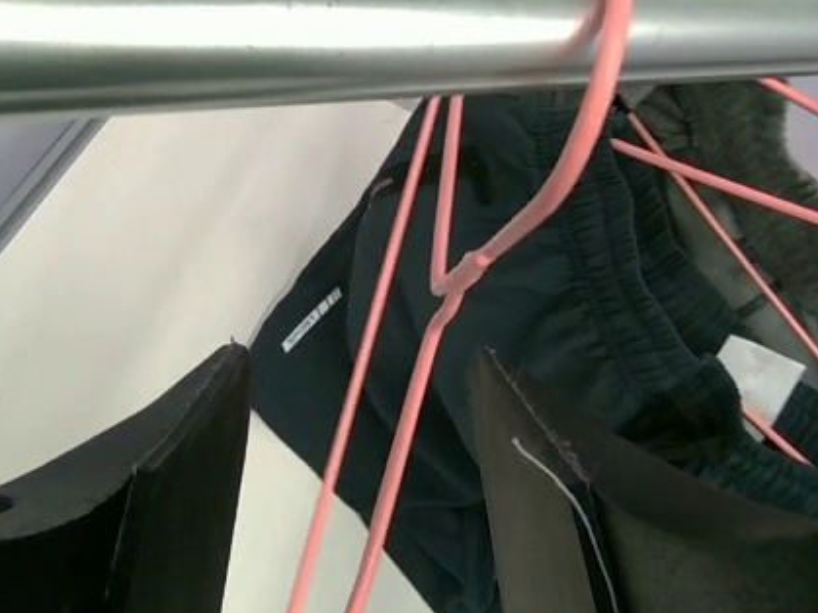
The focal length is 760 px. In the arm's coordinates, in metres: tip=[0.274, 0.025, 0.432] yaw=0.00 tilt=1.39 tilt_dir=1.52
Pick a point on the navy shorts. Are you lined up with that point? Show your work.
Navy shorts: pixel (567, 284)
Where the gripper would land if lowered vertically: (182, 597)
Offset right in the picture: about 0.141 m
Offset up in the picture: about 0.116 m
Picture right, in the arm's axes = (cos(yaw), sin(yaw)) = (cos(0.00), sin(0.00)) = (1.000, 0.000)
Picture up, in the arm's axes = (-sin(yaw), cos(yaw)) = (0.000, 1.000)
Move = offset right * picture right + offset up * picture up = 0.141 * (1.000, 0.000) + 0.116 * (0.000, 1.000) = (0.141, 0.116) m
New position = tip + move = (0.274, 0.025) + (0.141, 0.116) = (0.415, 0.141) m
Length of the move = sqrt(0.141^2 + 0.116^2) = 0.183 m
Lined up (within 0.02 m)? 0.183 >= 0.02, so no
